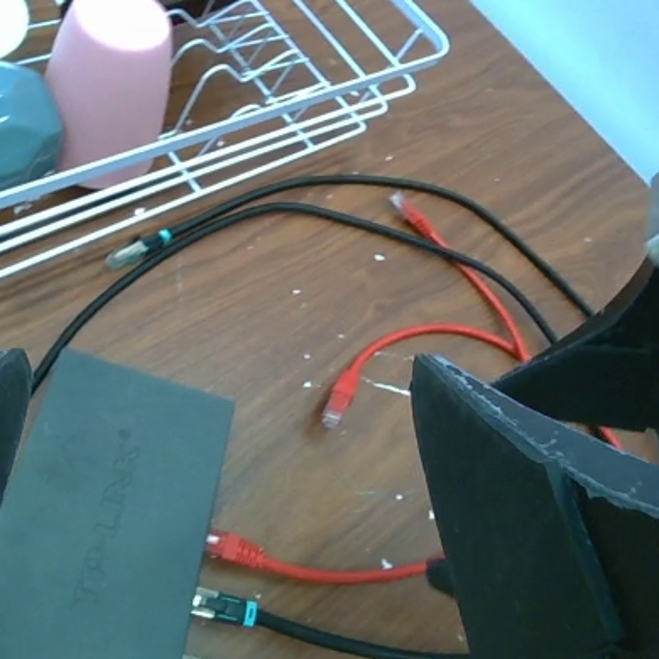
Compared with the jaws, the pink cup at (110, 66) is off to the left.
In the pointing direction, the distance still to close between the jaws and the pink cup at (110, 66) is 9 inches.
